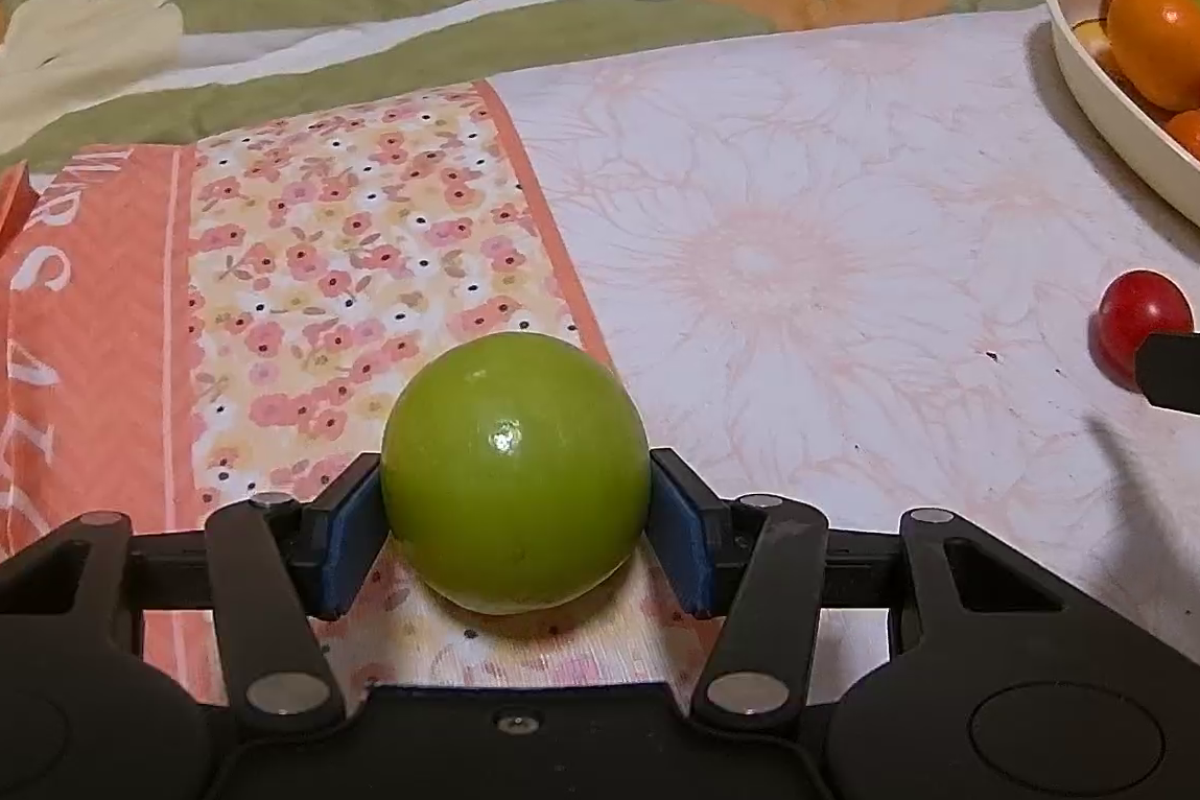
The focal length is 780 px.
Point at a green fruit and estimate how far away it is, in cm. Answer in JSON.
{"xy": [516, 479], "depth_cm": 12.1}
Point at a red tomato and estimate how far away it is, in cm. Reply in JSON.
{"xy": [1143, 305], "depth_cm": 16.8}
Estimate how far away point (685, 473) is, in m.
0.13
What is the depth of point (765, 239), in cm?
21.9
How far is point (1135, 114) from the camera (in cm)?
20.4
